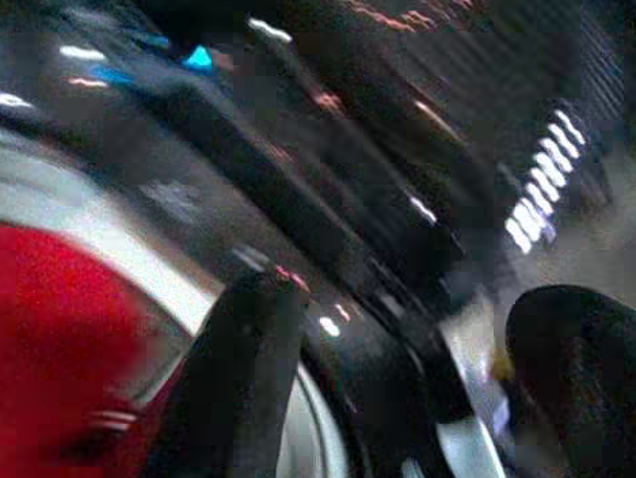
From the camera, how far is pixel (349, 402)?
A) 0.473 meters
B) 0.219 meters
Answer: A
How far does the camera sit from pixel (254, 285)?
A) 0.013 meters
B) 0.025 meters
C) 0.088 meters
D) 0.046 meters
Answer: C
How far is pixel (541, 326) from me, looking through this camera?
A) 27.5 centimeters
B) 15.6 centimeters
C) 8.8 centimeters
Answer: C
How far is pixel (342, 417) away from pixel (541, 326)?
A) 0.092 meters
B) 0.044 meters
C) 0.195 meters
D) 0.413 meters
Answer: D
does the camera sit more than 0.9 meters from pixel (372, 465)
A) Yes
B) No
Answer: B
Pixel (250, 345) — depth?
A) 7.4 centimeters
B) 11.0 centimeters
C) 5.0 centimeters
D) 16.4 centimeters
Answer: A
